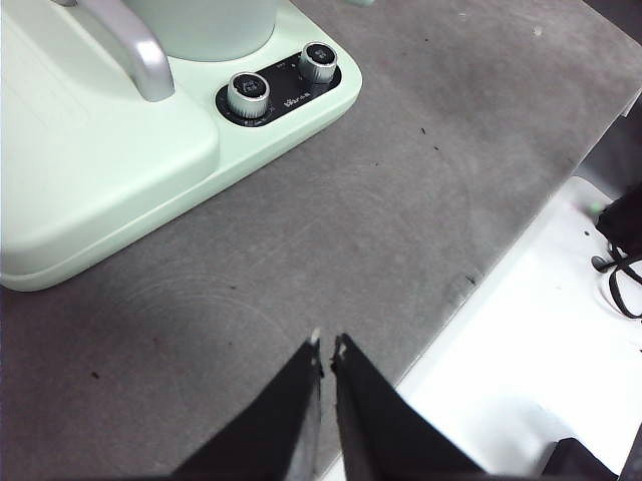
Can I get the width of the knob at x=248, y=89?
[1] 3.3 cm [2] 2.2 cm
[1]

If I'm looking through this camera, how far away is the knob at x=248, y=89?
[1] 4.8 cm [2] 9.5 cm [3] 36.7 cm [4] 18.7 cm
[3]

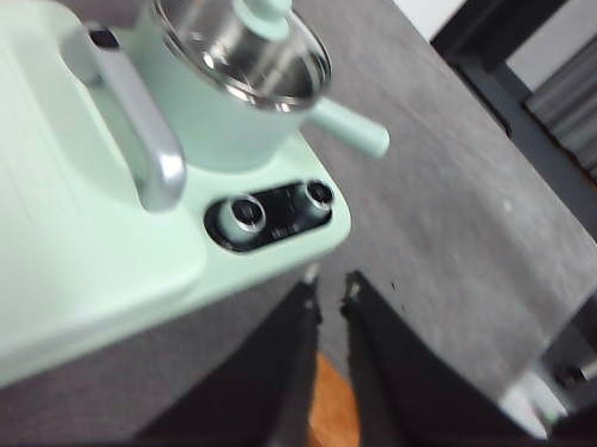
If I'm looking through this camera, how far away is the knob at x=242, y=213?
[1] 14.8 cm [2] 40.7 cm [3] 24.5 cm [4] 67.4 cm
[2]

